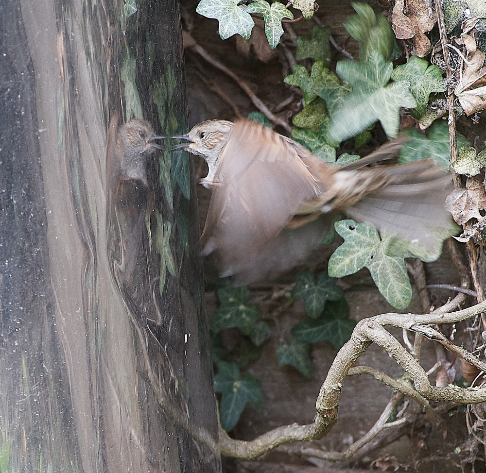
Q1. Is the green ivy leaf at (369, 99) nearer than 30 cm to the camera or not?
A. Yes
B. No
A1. B

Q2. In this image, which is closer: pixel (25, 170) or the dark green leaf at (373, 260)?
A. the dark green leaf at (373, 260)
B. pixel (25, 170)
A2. B

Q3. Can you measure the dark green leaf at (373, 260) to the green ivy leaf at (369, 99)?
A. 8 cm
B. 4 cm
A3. A

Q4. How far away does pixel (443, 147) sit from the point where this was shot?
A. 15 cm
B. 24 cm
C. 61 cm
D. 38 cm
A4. D

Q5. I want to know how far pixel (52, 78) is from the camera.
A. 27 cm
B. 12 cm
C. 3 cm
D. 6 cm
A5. A

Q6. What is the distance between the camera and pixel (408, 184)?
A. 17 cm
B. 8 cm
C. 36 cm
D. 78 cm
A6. C

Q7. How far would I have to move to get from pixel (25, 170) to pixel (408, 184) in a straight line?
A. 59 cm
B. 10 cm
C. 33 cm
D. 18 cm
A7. D

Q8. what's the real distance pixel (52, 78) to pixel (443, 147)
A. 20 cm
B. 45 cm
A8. A

